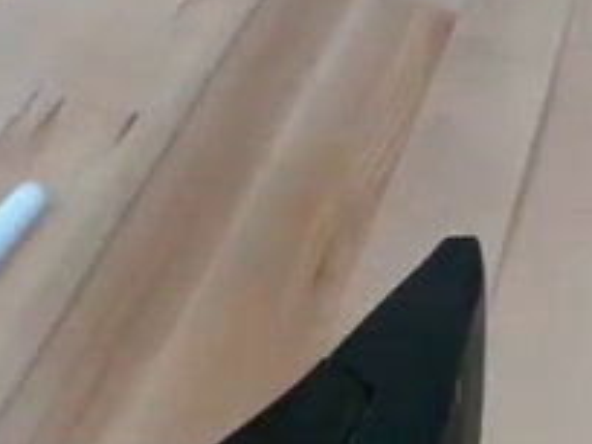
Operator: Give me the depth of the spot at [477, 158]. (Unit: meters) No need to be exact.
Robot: That's 0.34 m.
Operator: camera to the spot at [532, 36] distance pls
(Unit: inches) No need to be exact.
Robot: The depth is 15 in.
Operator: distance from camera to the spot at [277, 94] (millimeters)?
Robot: The camera is 354 mm from the spot at [277, 94].
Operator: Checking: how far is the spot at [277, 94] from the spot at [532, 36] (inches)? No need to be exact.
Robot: About 4 in apart.
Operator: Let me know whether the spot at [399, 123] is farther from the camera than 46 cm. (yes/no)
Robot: no
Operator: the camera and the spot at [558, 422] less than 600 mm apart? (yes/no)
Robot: yes
